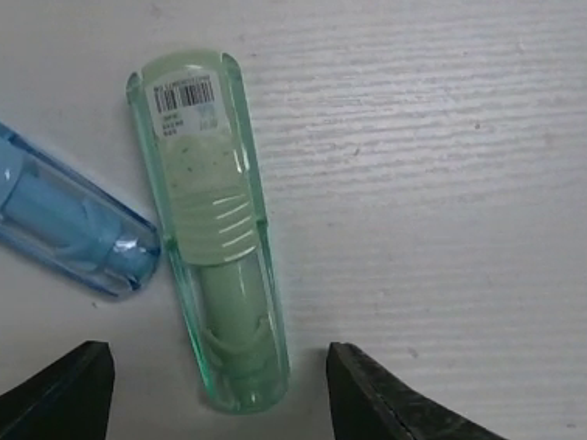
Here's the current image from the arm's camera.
Does the gap between the lens and the spot at (x=420, y=229) exceed 32 cm? Yes or no? -> No
From where this photo was taken, how far away is the spot at (x=152, y=339)? Answer in centimeters. -> 14.7 cm
Estimate the distance that separates the spot at (x=420, y=229) and the spot at (x=229, y=333). Answer in centimeters. -> 5.5 cm
Estimate the distance between the camera and the spot at (x=59, y=223). Answer in centimeters. -> 13.6 cm
Say the depth of the spot at (x=451, y=174). Answer in centimeters. -> 15.7 cm
Estimate the distance between the camera and the spot at (x=342, y=358). Answer in centimeters. -> 12.9 cm
From where this photo was taken, how far away is the spot at (x=165, y=94)? Answer in centimeters. -> 14.1 cm
How far back from the lens is the spot at (x=229, y=333)? Answer in centimeters. -> 13.8 cm
